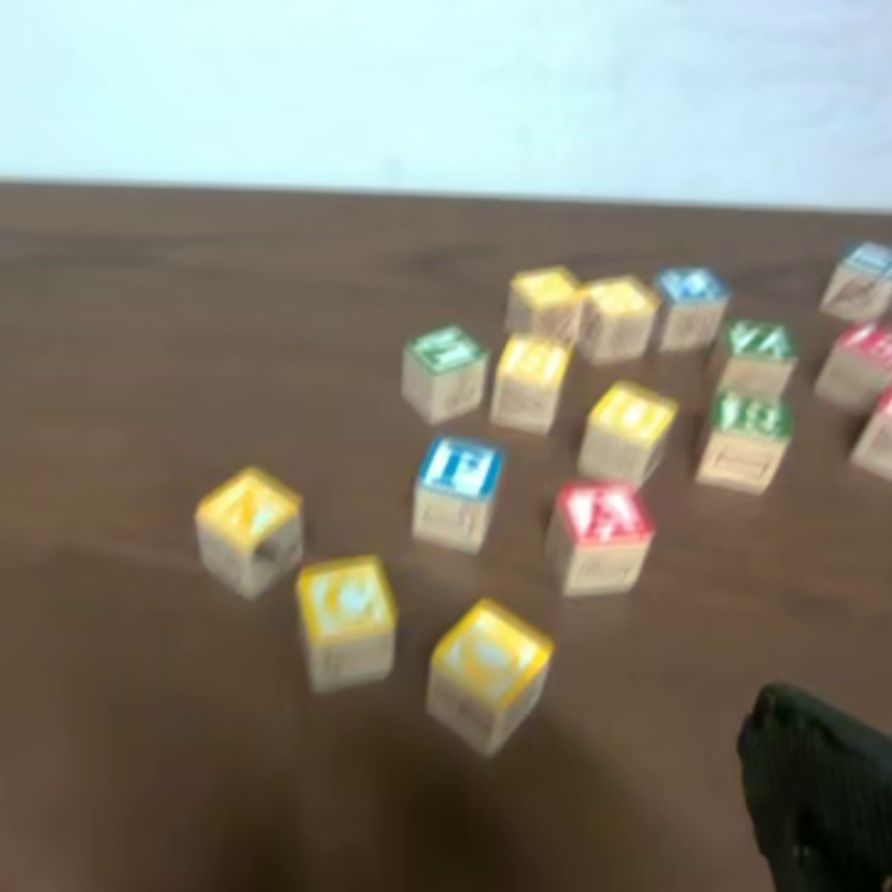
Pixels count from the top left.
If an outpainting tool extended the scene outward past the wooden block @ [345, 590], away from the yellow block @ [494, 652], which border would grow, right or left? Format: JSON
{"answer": "left"}
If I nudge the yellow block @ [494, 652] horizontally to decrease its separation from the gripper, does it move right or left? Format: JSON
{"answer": "left"}
